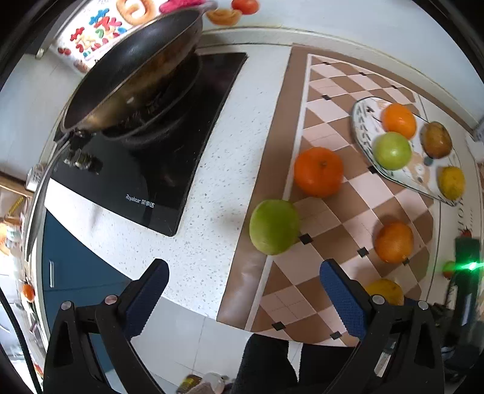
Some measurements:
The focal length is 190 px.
Quick one: depth of the green fruit seen at [274, 219] in cm? Answer in JSON.
Answer: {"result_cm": 18.6}
Set the gripper width for the green fruit seen at [274, 219]: how wide is it in cm? Answer in JSON.
Answer: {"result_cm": 5.3}
